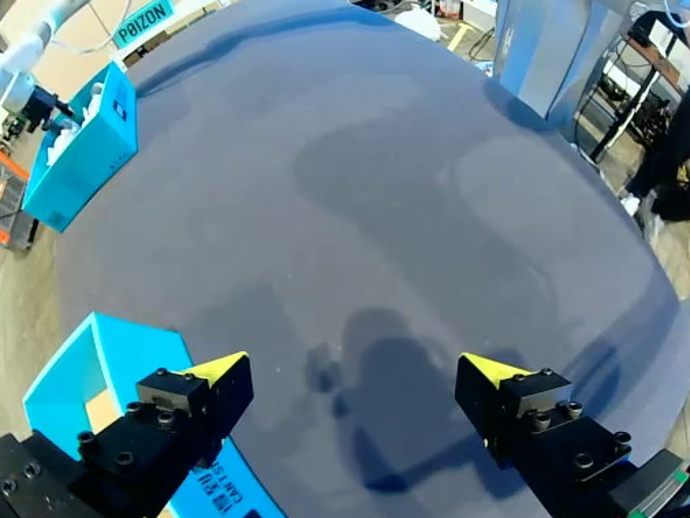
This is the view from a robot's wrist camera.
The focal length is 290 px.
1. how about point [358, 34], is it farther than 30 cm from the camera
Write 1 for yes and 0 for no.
1
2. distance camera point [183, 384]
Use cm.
6.9 cm.
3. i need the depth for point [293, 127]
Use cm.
40.6 cm.
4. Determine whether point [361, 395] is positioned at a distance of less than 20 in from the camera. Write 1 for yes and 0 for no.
1
